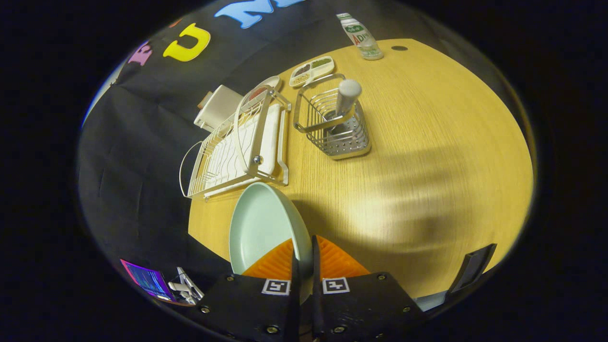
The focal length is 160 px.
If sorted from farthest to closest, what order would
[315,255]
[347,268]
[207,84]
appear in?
[207,84]
[315,255]
[347,268]

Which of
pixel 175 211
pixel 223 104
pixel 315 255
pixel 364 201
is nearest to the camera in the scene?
pixel 315 255

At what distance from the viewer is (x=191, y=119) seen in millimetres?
844

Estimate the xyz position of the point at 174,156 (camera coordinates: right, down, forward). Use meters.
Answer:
(-0.871, -0.120, 0.780)

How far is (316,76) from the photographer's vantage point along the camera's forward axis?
1.144 ft

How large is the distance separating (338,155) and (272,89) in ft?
0.819

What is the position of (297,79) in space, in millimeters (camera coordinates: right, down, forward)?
(-23, -327, 411)

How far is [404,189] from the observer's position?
0.572 ft

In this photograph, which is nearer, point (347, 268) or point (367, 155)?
point (347, 268)

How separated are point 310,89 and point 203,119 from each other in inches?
15.59

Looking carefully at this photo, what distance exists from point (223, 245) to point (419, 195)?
1.542ft

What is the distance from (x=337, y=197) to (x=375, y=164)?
8.0cm

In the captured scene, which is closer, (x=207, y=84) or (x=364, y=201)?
(x=364, y=201)

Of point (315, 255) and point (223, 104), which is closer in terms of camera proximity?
point (315, 255)

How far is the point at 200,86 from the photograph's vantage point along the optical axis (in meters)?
0.610

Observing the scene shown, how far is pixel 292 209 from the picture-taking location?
14.1cm

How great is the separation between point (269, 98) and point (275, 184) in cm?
21.6

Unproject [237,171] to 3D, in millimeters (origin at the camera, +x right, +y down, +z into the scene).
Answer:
(-178, 1, 397)

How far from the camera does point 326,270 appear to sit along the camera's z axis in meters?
0.080

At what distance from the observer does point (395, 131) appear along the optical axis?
20.7 cm

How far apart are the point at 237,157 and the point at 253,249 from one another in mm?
303

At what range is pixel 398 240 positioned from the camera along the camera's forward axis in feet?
0.510

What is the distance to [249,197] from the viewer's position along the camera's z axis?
223mm
